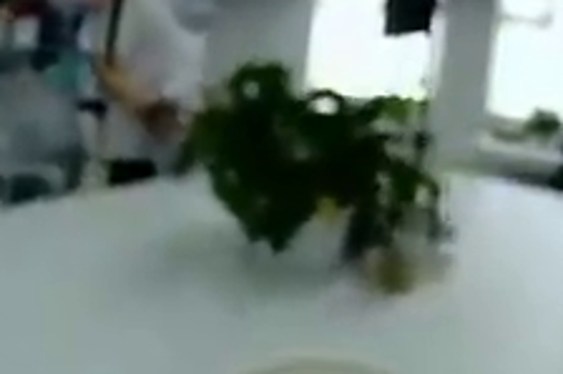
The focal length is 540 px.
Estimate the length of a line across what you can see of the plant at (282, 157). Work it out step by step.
Actual size: about 34.3 cm
Edge pixels: (190, 148), (425, 172)
Apparent size = sqrt((425 - 190)^2 + (172 - 148)^2) = 236 px
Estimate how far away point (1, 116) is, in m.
2.191
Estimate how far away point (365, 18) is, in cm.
525.3
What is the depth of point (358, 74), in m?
5.365
